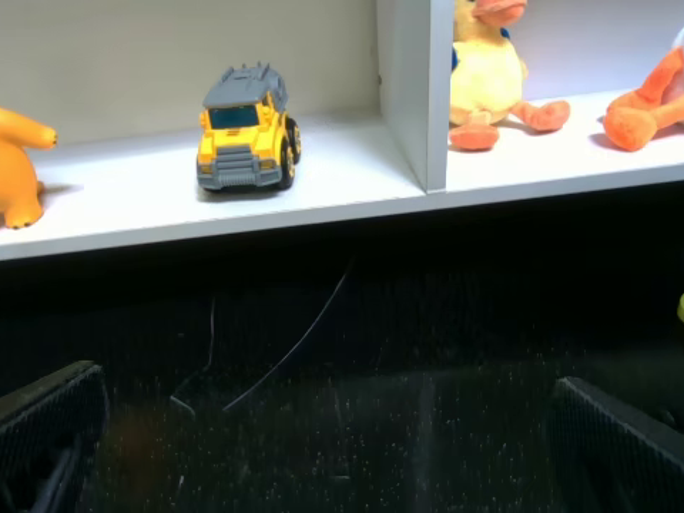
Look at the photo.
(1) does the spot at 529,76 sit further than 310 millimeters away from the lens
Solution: Yes
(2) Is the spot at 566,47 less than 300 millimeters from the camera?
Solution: No
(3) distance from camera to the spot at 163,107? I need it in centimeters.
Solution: Around 43.7 centimeters.
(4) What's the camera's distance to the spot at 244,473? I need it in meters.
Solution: The camera is 0.245 meters from the spot at 244,473.
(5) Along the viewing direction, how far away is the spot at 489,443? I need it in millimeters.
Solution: Around 254 millimeters.
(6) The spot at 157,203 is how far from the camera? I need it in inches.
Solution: 12.6 inches from the camera.
